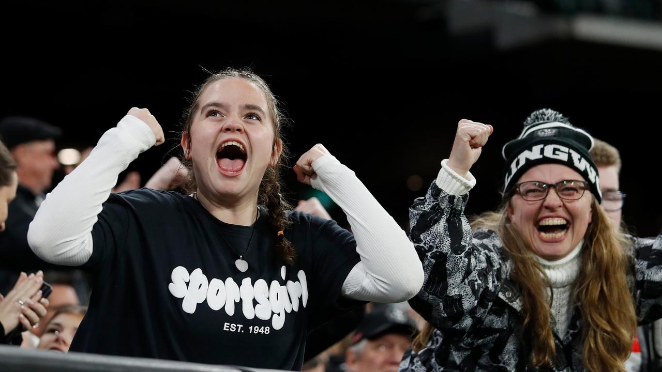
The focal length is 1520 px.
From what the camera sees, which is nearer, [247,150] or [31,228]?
[31,228]

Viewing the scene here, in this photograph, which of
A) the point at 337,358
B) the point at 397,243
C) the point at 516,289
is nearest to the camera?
the point at 397,243

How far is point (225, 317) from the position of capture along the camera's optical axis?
3.61 meters

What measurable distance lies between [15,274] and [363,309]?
2015 mm

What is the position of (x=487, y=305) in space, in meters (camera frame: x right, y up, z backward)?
(0.46, -0.35, -4.48)

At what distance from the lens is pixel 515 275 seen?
15.2ft

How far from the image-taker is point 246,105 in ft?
13.4

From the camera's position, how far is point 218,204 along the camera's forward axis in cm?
402

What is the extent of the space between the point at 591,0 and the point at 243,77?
1636 cm

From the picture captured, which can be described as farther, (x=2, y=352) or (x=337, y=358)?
(x=337, y=358)

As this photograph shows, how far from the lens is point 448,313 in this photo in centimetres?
430

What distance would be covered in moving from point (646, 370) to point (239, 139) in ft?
8.03

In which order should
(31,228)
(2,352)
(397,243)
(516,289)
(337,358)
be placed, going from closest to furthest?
(2,352)
(31,228)
(397,243)
(516,289)
(337,358)

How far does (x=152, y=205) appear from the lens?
3.77m

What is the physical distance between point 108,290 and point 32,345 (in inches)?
121

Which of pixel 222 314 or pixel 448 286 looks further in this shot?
pixel 448 286

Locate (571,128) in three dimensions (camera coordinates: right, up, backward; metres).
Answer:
(0.78, 0.19, -4.93)

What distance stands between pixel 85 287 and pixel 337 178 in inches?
211

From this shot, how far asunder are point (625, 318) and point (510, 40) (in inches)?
568

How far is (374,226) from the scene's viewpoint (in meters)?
3.91

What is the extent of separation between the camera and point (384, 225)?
3916 millimetres

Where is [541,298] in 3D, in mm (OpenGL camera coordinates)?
(629, -336, -4543)

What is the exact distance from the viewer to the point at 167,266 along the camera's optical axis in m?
3.63
